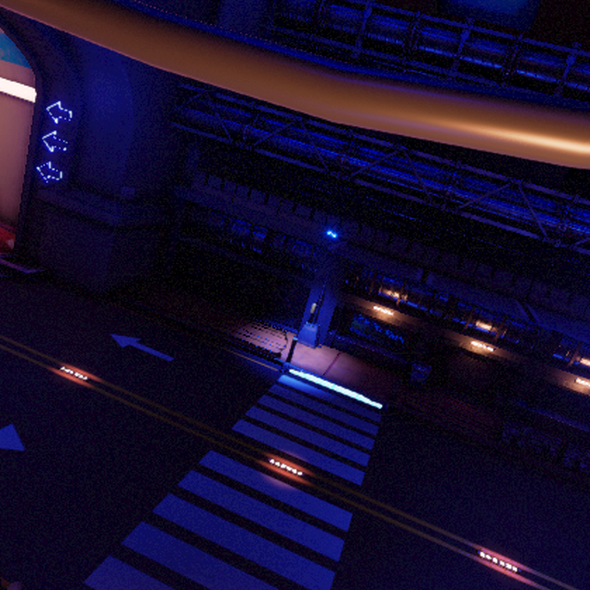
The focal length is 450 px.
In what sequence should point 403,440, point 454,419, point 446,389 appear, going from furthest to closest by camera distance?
point 446,389 > point 454,419 > point 403,440

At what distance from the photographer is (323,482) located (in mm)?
13842

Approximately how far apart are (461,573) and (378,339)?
12.9m

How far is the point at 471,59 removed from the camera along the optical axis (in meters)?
21.1

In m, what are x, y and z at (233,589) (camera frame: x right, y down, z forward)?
(-1.23, 6.20, 9.95)

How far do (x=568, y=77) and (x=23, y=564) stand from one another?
85.3 feet

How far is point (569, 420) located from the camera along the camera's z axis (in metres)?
20.9

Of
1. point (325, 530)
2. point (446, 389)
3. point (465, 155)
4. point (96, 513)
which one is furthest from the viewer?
point (465, 155)

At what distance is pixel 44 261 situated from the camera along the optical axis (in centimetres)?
2316

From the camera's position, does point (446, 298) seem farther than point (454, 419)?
Yes

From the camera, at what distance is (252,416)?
16226 mm

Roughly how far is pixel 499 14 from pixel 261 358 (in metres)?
27.6

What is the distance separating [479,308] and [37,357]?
1850 cm

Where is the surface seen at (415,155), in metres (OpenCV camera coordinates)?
(5.42, -6.26, 19.43)

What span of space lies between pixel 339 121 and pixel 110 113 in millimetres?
23034

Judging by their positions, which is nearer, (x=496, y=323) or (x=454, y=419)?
(x=454, y=419)

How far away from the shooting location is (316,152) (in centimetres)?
2049

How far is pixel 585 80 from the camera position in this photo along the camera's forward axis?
1956 centimetres

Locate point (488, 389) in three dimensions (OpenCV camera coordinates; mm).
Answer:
(9784, 4746, 22069)

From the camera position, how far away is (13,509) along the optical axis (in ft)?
34.7

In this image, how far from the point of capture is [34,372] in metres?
15.5

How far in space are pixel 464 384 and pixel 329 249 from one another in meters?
10.5
